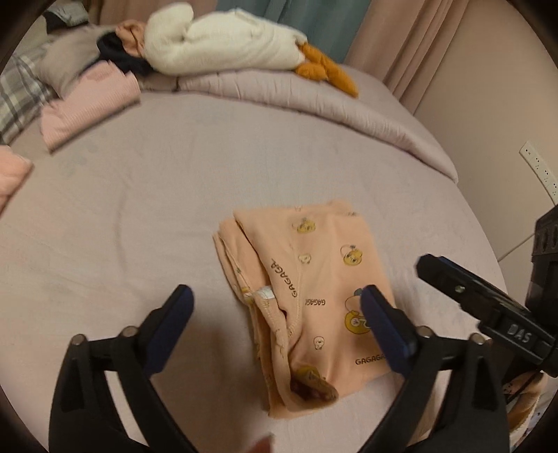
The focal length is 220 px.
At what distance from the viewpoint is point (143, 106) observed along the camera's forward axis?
0.357m

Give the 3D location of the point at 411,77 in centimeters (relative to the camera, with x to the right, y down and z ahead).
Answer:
(90.2, -103.0, 96.2)

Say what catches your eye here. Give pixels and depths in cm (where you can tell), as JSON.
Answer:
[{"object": "rolled lilac quilt", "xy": [314, 101], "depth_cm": 48.4}, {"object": "wall socket", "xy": [539, 167]}, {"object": "pale lilac bed sheet", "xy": [140, 216], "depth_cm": 21.3}, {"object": "plaid cloth", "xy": [21, 98]}, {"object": "small peach garment", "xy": [314, 300], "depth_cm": 18.8}]

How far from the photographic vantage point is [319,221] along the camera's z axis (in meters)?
0.243

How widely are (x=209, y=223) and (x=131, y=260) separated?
98mm

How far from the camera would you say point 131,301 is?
15.8 cm

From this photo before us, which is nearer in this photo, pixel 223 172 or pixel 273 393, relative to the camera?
pixel 273 393

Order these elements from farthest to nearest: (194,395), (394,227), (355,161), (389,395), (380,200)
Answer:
(355,161), (380,200), (394,227), (389,395), (194,395)

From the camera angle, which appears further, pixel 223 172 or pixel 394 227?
pixel 394 227

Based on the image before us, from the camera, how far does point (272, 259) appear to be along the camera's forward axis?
18.9 centimetres

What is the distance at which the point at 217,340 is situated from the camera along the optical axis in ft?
0.540

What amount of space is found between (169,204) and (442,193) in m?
0.720

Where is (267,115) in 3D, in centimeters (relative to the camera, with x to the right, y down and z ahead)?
(-2.8, -26.7, 45.3)

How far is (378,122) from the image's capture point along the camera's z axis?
53.1 centimetres

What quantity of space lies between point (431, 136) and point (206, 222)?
3.277 feet

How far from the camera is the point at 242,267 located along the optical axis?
0.198 m

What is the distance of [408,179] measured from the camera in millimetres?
483

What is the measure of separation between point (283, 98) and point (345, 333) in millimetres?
525
